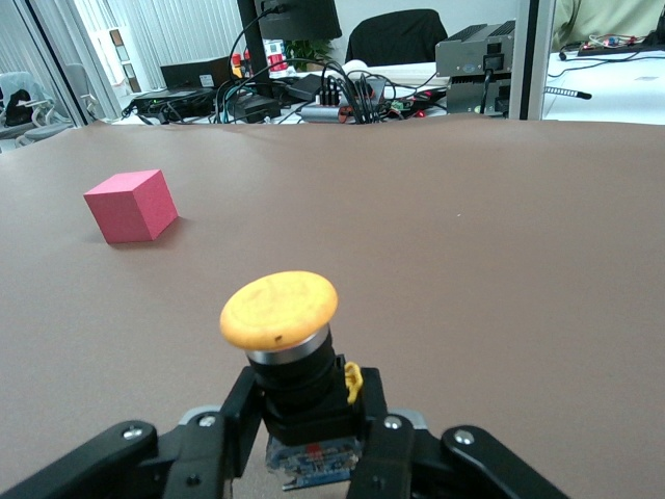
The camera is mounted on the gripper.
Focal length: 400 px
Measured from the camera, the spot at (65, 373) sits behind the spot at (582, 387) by 0.068 m.
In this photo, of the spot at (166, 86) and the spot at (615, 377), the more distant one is the spot at (166, 86).
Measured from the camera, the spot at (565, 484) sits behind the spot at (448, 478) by 0.065 m.
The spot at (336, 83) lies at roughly 0.795 m from the camera.
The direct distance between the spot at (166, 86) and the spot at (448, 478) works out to 1.378 m.
